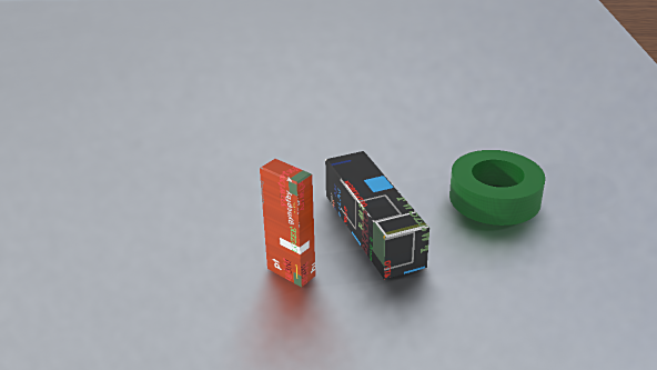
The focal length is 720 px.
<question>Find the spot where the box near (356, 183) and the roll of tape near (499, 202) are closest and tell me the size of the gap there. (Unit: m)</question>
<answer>0.04</answer>
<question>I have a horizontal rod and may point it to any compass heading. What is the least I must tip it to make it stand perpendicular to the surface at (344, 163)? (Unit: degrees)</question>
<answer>90</answer>
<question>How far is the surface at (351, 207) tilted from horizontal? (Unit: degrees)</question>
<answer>90</answer>
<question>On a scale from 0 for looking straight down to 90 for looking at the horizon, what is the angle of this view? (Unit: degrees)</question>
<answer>57</answer>
